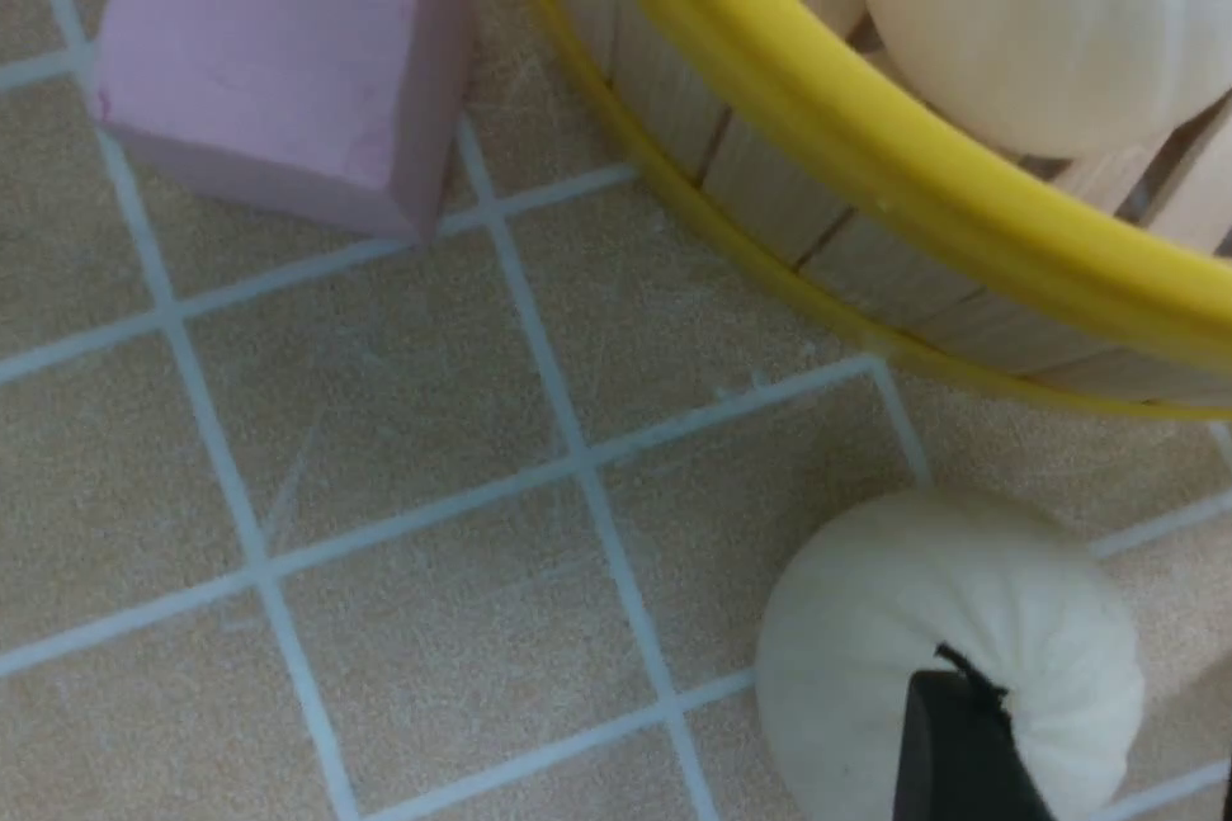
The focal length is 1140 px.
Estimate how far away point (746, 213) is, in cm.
15.1
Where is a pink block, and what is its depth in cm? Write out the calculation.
Position in the image: (269, 103)
Endpoints: (94, 65), (456, 124)
Size in pixels = sqrt((456 - 94)^2 + (124 - 65)^2) = 367 px
Actual size ≈ 4.5 cm
Depth = focal length * actual size / size in pixels = 1140 * 4.5 / 367 = 14.0 cm
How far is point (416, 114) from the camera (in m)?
0.14
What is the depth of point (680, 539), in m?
0.17
